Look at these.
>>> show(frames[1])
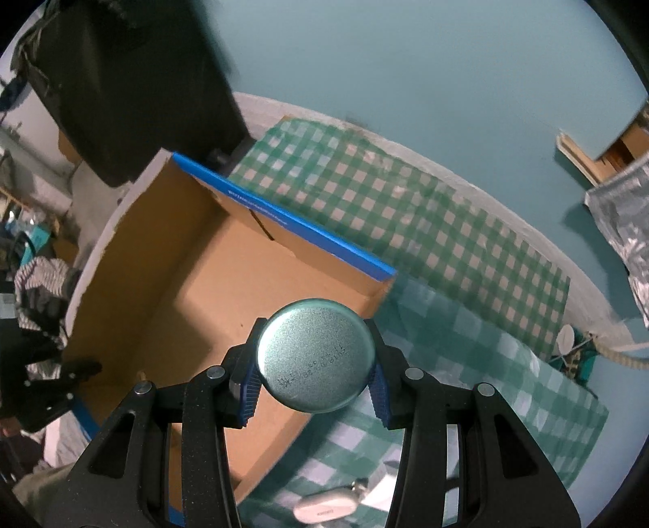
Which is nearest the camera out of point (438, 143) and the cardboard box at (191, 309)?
Of the cardboard box at (191, 309) and point (438, 143), the one nearer the lens is the cardboard box at (191, 309).
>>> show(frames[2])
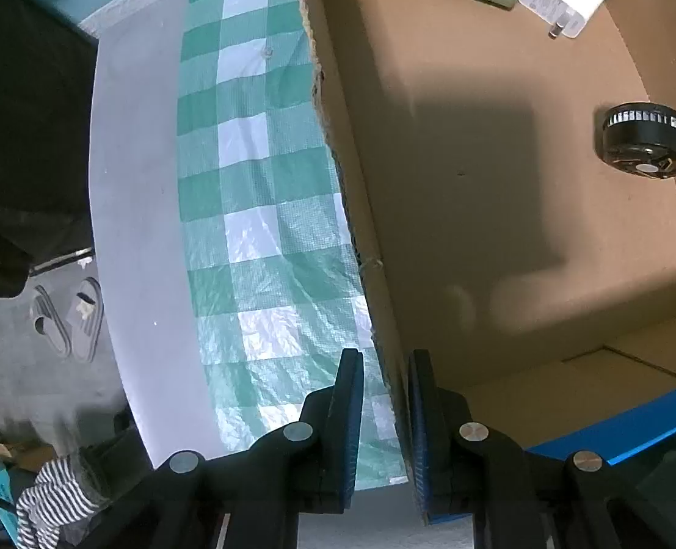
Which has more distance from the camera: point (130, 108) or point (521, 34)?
In this photo, of point (521, 34) and point (130, 108), the more distant one is point (130, 108).
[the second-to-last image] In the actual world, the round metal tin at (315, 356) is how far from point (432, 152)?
The segment joining the round metal tin at (315, 356) and point (432, 152) has a length of 67.8 cm.
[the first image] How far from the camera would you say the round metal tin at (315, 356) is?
The distance between the camera and the round metal tin at (315, 356) comes out to 8.3 cm.
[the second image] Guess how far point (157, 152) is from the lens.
From where the picture was taken, point (157, 152) is about 22.6 cm away.
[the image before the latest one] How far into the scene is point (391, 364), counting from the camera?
Along the camera's viewing axis, point (391, 364) is 8.1 cm out.
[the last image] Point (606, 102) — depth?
The camera is separated from point (606, 102) by 18.2 cm.
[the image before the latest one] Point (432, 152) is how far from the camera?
From the lens, point (432, 152) is about 58.0 cm away.
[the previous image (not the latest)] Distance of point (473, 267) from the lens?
From where the picture was taken, point (473, 267) is about 57.7 cm away.
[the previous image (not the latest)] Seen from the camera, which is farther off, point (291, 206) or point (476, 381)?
As for point (291, 206) and point (476, 381), the farther away is point (291, 206).
